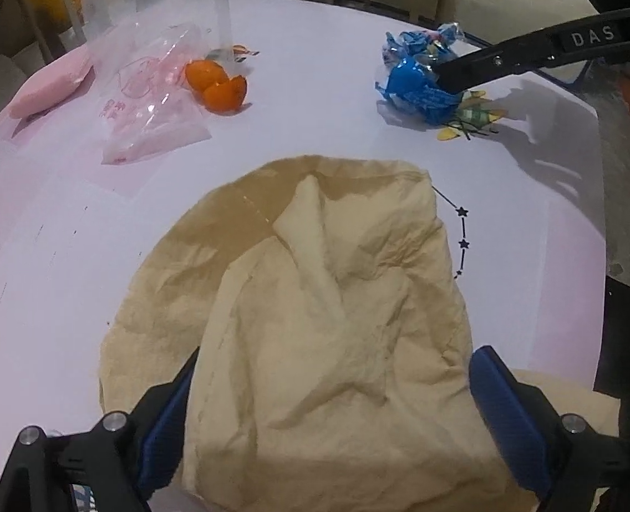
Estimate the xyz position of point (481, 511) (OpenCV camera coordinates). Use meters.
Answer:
(0.049, 0.078, 0.072)

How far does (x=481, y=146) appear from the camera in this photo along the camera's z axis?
167 mm

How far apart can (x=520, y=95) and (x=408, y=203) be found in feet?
0.579

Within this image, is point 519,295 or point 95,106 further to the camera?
point 95,106

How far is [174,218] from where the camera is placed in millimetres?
153

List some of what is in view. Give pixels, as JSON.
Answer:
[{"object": "crumpled beige paper", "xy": [334, 350]}, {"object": "clear plastic bag", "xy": [151, 106]}]

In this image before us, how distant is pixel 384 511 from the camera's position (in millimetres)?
74

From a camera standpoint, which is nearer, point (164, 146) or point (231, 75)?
point (164, 146)

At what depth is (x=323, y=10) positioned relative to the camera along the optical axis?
0.932 ft

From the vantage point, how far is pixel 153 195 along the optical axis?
16.2 cm

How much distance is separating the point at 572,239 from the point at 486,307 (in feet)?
0.226

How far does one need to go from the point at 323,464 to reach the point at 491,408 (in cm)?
5.0

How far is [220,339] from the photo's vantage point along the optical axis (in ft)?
0.307

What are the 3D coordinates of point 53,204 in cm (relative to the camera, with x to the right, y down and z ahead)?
(-16.8, -3.3, 16.9)

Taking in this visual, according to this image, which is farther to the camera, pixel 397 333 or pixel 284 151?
pixel 284 151

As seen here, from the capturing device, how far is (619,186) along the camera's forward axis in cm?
74.1

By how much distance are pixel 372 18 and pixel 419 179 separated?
256 mm

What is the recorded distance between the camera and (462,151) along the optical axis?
165 mm
